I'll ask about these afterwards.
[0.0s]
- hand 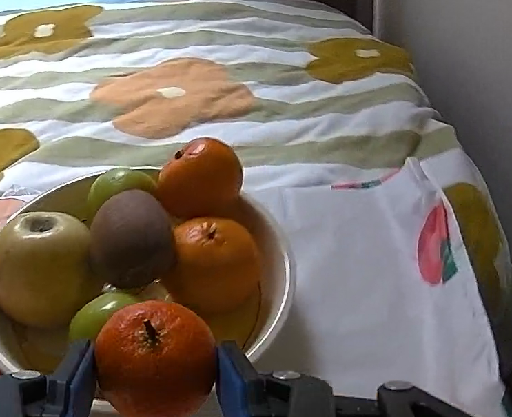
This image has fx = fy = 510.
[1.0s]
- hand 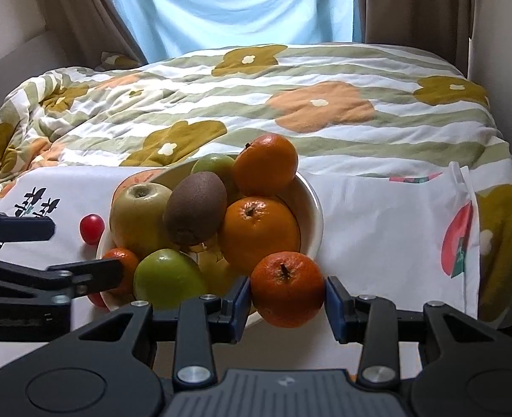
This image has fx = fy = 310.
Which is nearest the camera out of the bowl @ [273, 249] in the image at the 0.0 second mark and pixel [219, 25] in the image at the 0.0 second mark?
The bowl @ [273, 249] in the image at the 0.0 second mark is the nearer one.
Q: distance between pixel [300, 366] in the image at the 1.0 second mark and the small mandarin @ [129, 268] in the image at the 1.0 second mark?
They're about 14.4cm apart.
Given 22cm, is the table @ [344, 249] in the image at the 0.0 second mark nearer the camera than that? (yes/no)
No
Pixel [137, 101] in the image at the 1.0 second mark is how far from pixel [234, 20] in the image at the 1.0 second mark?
They're about 72.6cm apart.
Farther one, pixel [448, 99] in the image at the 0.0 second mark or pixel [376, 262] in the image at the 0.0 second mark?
Pixel [448, 99] in the image at the 0.0 second mark is farther.
